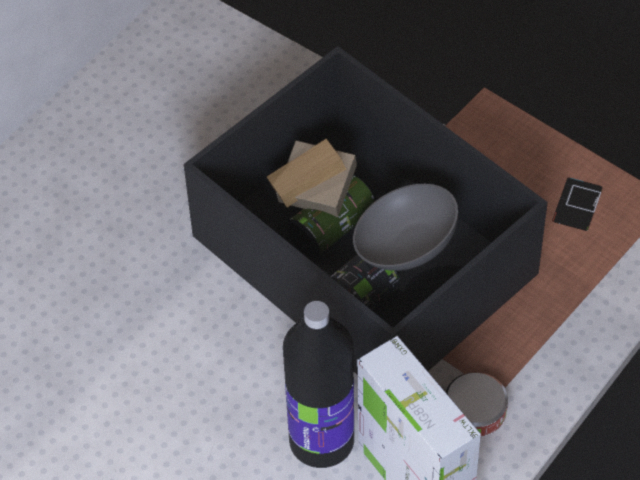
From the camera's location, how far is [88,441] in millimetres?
2582

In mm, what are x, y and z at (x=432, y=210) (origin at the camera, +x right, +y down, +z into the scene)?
(156, -41, 2669)

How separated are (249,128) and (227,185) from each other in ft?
0.324

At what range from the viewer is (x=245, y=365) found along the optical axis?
2.646m

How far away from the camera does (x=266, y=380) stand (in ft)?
8.634

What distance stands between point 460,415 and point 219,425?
40.0 centimetres

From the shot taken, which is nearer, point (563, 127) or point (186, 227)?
point (186, 227)

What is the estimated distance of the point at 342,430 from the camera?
2490 millimetres

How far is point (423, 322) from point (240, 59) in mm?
651

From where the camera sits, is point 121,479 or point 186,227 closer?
point 121,479

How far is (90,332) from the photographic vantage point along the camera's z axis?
8.803 feet

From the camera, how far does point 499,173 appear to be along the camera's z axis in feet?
8.591

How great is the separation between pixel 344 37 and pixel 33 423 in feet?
4.743

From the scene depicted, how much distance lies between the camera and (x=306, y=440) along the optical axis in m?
2.498

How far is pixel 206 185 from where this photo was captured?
103.27 inches

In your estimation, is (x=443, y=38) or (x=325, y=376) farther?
(x=443, y=38)

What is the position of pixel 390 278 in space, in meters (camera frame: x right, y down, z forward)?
(0.097, 0.053, 2.654)
